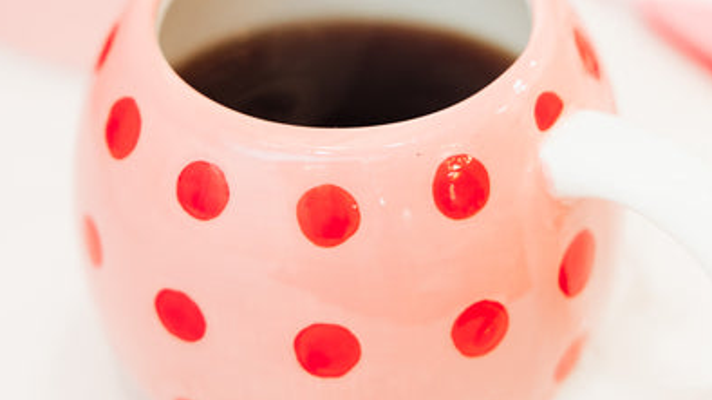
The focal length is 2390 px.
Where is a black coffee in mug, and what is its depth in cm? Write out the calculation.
Position in the image: (344, 71)
Edges: (181, 75), (514, 57)
Span in the image = sqrt((514 - 181)^2 + (75 - 57)^2) = 333 px
Actual span: about 6.5 cm
Distance from the camera = focal length * actual span / span in the image = 2390 * 6.5 / 333 = 46.7 cm
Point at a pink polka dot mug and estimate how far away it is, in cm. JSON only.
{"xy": [391, 210], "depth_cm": 40.2}
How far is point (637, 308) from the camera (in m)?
0.48
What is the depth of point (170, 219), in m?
0.41
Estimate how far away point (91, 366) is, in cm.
47.3
